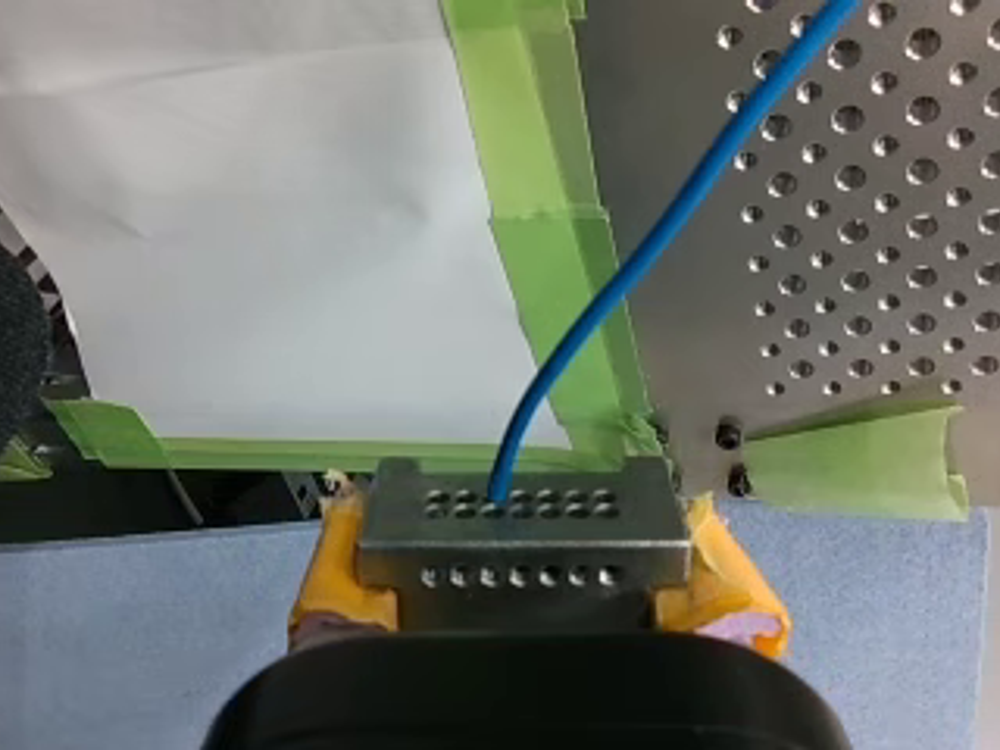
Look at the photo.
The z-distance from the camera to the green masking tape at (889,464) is 363 mm.
